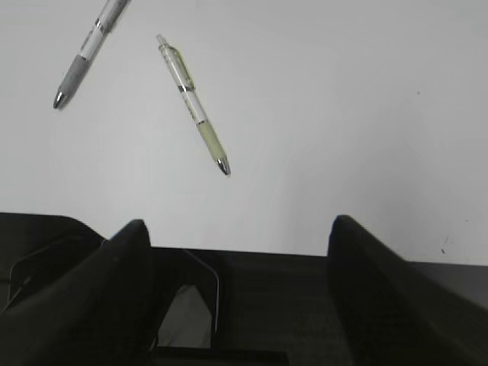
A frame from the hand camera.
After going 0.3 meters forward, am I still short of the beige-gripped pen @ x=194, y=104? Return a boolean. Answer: false
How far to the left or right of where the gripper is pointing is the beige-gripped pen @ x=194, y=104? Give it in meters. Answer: left 0.040 meters
